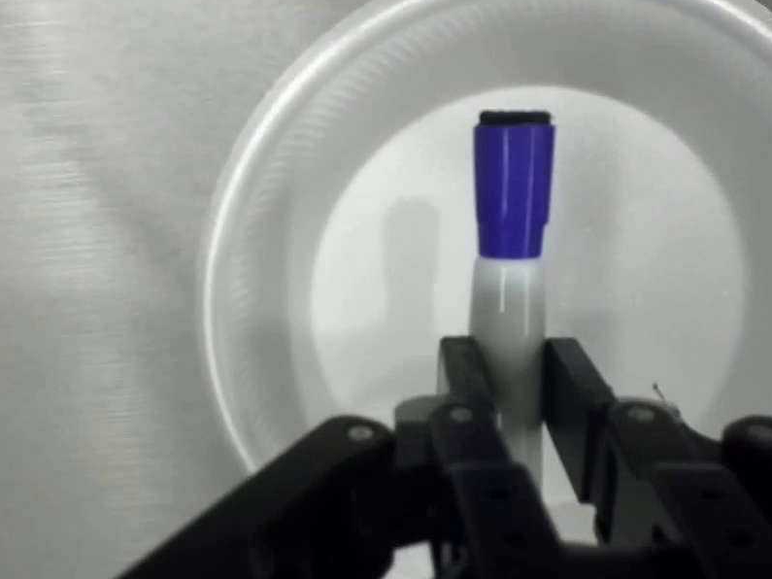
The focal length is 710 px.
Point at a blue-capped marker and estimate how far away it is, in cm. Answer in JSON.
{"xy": [512, 132], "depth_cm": 15.5}
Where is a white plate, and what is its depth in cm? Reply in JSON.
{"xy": [723, 260], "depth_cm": 25.1}
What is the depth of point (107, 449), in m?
0.271
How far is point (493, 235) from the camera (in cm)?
16.4
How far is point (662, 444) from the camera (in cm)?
11.8
